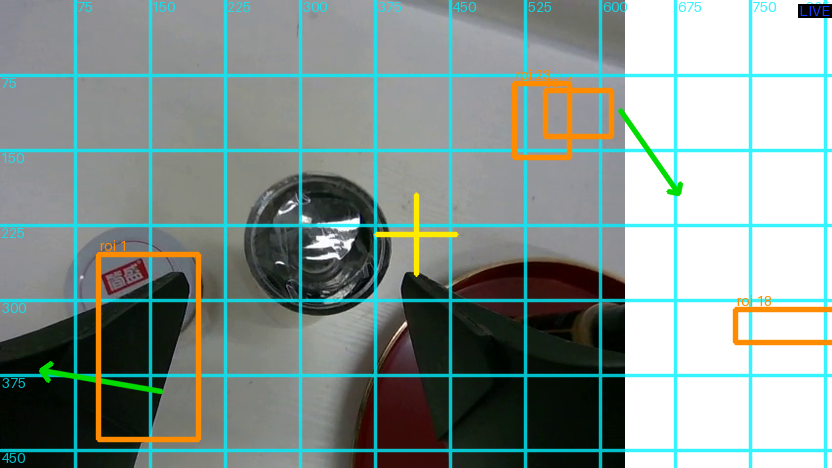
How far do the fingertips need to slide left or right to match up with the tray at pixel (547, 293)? 19.9 cm right, approximately.
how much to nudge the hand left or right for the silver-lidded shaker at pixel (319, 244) About 1.0 cm right.
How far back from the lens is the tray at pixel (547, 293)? 30.3 cm, roughly.
